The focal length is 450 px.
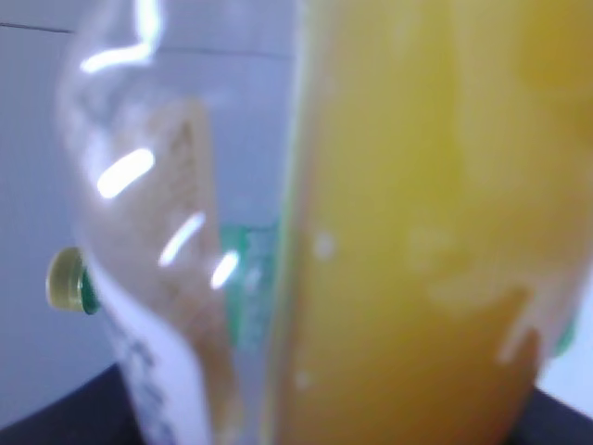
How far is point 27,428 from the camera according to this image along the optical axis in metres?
0.064

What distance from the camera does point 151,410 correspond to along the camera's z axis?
7.5cm

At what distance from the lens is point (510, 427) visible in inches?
2.53

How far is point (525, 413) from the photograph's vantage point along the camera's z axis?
69 mm

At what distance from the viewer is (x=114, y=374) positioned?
0.081 meters

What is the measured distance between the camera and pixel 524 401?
0.073 metres

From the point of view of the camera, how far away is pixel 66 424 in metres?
0.065

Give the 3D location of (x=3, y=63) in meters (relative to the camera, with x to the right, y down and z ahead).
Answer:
(-0.161, -0.080, 0.250)

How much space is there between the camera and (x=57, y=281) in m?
0.205

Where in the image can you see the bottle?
(408, 231)
